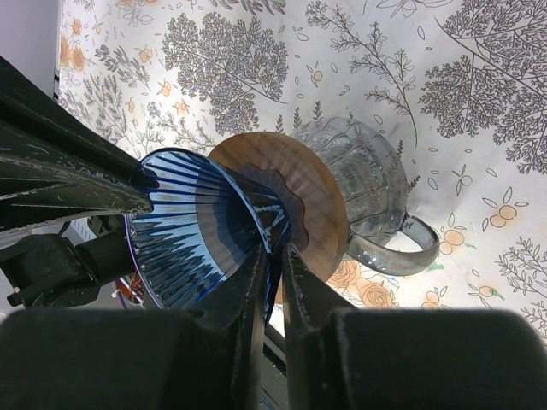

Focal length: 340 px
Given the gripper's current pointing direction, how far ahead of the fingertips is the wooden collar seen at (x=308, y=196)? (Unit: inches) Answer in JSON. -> {"value_in": 1.2}
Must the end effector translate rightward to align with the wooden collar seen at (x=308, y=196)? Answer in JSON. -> {"value": true}
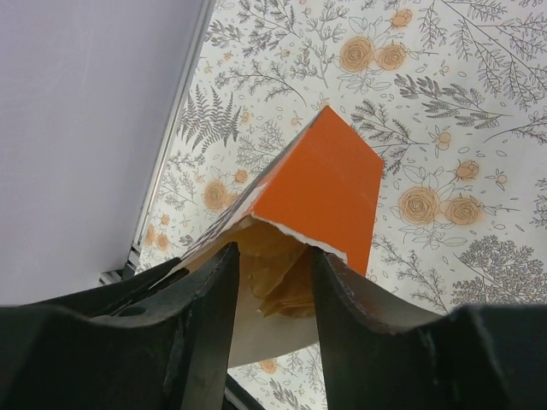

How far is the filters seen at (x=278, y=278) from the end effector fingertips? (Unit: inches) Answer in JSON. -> {"value_in": 1.1}
